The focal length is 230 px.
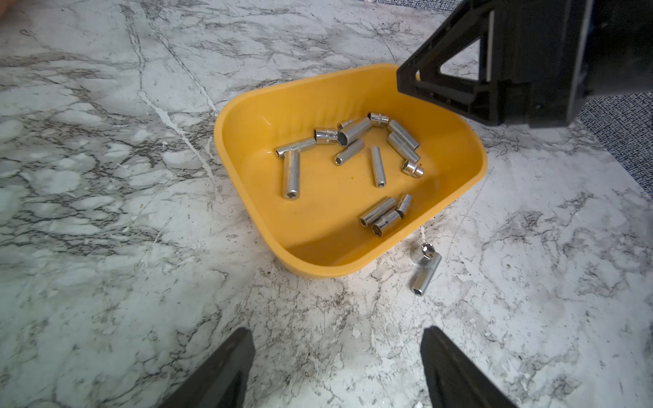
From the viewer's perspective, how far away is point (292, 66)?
1.004ft

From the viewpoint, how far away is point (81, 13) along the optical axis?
0.252 m

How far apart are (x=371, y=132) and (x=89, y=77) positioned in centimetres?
29.4

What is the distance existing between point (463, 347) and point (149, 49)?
430 millimetres

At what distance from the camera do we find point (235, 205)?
0.206m

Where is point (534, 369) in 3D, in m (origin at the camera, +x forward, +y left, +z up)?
(0.211, -0.186, -0.140)

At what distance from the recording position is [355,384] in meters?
0.171

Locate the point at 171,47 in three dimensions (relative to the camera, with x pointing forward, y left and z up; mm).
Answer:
(265, 188, 174)

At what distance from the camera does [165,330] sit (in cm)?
15.6

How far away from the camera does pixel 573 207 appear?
1.085 ft

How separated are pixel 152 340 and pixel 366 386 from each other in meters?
0.153

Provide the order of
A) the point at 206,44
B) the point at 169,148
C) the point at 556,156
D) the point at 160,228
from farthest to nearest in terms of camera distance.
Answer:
the point at 556,156 > the point at 206,44 > the point at 169,148 > the point at 160,228

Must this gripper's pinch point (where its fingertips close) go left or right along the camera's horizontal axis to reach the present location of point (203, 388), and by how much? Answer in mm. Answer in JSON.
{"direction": "left", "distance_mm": 37}

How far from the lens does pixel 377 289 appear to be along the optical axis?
20.5cm

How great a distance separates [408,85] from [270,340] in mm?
205

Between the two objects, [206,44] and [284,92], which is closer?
[284,92]

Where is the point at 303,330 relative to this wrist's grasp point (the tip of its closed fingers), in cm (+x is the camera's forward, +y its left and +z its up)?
(8.2, 2.3, -3.9)

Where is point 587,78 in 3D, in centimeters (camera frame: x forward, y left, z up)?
(10.8, -12.0, 5.7)

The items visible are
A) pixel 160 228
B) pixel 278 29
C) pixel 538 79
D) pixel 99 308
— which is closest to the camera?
pixel 538 79

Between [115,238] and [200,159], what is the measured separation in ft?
0.283

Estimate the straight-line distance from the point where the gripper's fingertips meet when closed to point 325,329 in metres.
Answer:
0.095

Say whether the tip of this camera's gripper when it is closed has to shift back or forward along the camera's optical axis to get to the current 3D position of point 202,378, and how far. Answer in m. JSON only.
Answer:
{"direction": "back", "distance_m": 0.028}

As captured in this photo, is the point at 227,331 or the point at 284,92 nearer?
the point at 227,331

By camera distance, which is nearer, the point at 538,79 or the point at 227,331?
the point at 538,79

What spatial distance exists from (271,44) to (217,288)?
30.2 cm

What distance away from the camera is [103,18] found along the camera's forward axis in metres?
0.257

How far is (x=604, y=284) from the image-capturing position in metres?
0.281
